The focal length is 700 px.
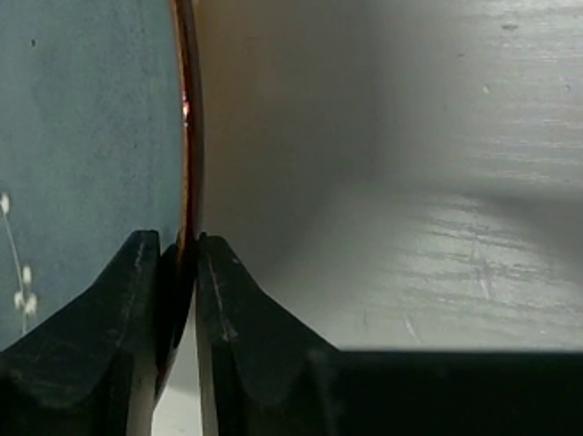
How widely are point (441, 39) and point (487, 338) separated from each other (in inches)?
2.75

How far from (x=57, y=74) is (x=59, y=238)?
0.048 meters

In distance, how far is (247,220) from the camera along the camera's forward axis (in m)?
0.206

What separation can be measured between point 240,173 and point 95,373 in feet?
0.433

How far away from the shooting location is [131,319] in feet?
0.312

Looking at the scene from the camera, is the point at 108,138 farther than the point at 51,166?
No

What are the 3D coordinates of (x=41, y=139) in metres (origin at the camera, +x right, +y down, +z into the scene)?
(-0.077, -0.024, 0.204)

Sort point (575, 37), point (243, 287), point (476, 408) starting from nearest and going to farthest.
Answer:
1. point (476, 408)
2. point (243, 287)
3. point (575, 37)

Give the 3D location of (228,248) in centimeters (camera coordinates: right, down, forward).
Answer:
(-1.2, 0.6, 13.1)

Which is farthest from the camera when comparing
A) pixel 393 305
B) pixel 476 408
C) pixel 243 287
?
pixel 393 305

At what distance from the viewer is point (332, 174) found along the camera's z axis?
0.184 m

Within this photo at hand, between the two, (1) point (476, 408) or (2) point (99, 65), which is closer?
(1) point (476, 408)

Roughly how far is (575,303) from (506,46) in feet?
0.183

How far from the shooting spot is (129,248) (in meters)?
0.129

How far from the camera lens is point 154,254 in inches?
5.09

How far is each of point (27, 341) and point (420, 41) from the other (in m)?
0.111

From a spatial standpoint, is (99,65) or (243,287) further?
(99,65)

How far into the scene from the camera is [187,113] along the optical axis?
0.126 m

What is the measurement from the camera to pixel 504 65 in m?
0.150

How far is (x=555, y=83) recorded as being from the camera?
0.480ft

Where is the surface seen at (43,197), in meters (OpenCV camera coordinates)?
(-0.075, -0.006, 0.203)

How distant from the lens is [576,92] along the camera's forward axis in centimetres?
14.5

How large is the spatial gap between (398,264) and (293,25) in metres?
0.066
